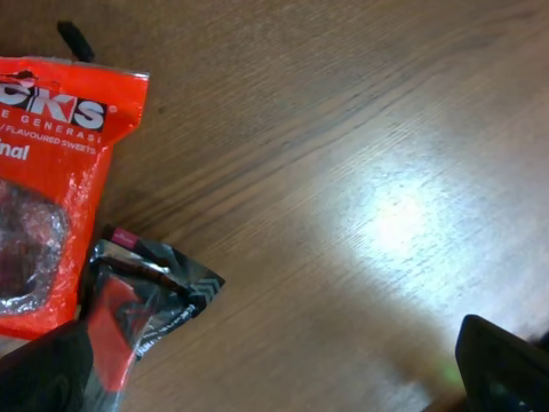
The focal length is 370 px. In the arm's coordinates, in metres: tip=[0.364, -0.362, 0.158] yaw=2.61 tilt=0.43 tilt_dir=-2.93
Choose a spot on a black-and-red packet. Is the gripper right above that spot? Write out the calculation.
Black-and-red packet: pixel (144, 291)
Spot straight below the gripper: (196, 217)
Gap right in the picture ≈ -0.034 m
Gap up in the picture ≈ -0.042 m
Picture right, in the arm's axes = (cos(yaw), sin(yaw)) = (cos(2.61), sin(2.61)) = (-0.862, 0.507)
Picture up, in the arm's axes = (-sin(yaw), cos(yaw)) = (-0.507, -0.862)
Move = gap right · picture right + gap up · picture up = -0.034 · (-0.862, 0.507) + (-0.042) · (-0.507, -0.862) = (0.051, 0.019) m
Target = tip + move = (0.364, -0.362) + (0.051, 0.019) = (0.415, -0.343) m
Length of the move = √(0.051² + 0.019²) = 0.054 m
Lined up (within 0.02 m)? 0.054 ≥ 0.02, so no
